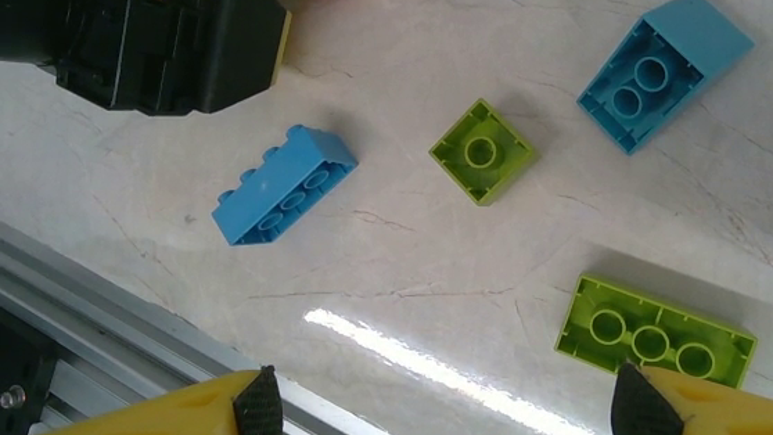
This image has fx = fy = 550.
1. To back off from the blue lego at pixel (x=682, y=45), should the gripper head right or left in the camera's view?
left
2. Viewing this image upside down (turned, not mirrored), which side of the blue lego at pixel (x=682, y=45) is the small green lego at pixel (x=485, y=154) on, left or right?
right
